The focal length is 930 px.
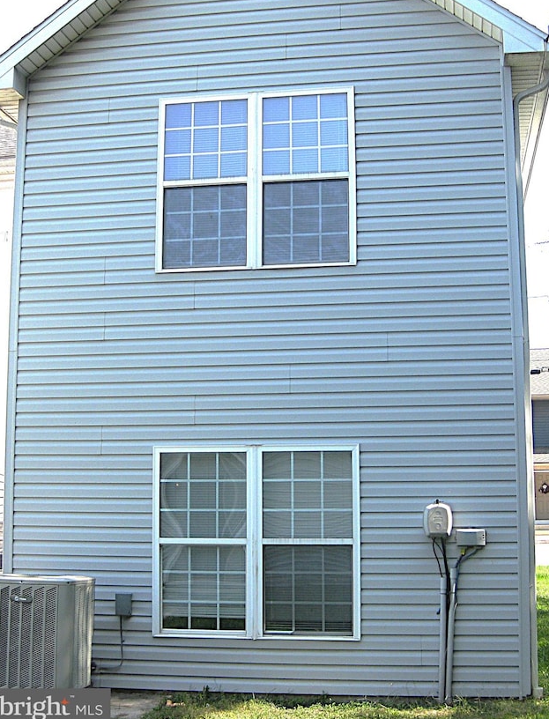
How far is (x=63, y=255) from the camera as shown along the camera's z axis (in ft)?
25.5

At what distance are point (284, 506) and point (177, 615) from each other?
47.4 inches

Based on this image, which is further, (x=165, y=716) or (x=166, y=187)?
(x=166, y=187)

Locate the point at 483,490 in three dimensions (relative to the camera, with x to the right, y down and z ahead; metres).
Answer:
(1.57, 0.98, 6.97)

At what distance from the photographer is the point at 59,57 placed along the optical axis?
7941 mm

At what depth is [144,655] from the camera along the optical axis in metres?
7.25

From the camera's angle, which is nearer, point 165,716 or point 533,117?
point 165,716

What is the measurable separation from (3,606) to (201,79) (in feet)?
14.6

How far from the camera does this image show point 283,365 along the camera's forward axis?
7.31 metres

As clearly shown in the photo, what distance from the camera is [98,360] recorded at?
760 centimetres

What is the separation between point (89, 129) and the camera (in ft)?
25.8

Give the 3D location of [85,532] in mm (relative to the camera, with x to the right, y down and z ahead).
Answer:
(-1522, 1398, 7475)

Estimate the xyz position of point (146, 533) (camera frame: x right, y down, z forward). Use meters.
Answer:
(-1.01, 1.38, 7.34)

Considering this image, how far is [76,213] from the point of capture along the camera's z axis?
781cm

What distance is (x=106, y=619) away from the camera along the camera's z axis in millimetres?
7347

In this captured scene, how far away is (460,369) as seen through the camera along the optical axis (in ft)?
23.3

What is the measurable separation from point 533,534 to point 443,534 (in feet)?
2.80

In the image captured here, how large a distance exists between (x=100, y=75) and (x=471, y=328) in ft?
12.4

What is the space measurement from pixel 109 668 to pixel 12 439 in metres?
2.02

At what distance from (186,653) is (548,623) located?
5077mm
